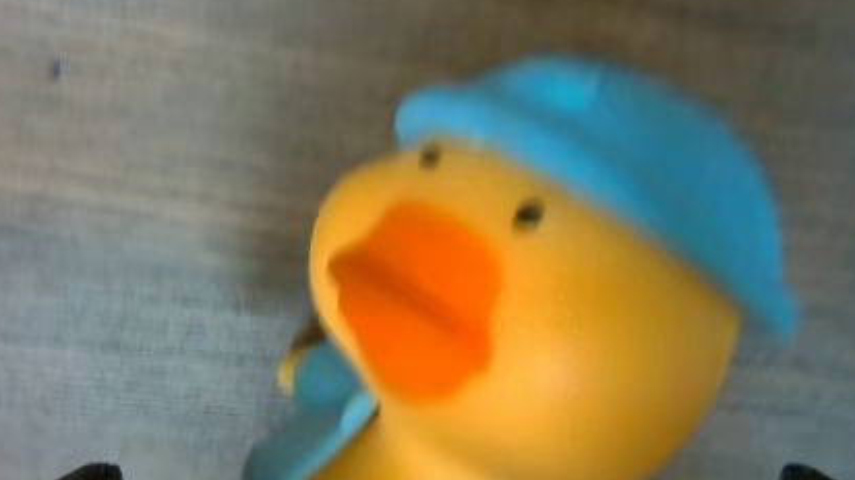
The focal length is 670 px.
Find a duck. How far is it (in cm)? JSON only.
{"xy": [545, 249], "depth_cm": 6.6}
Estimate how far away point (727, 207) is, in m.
0.072
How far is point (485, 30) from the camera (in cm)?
10.1
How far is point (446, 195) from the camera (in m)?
0.070
